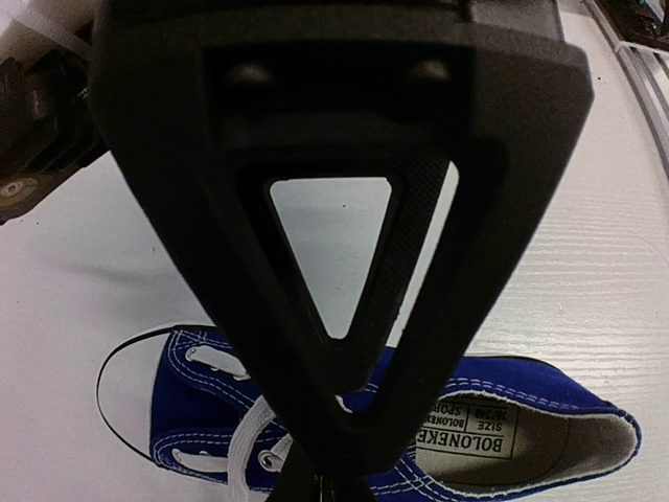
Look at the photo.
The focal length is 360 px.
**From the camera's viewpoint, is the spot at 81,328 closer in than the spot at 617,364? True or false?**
False

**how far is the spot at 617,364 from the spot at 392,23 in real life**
21.1 cm

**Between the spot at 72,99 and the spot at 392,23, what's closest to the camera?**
The spot at 392,23

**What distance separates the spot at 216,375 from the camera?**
14.1 cm

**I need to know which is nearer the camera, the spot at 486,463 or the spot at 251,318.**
The spot at 251,318

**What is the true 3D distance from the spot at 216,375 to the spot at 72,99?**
12.0 cm

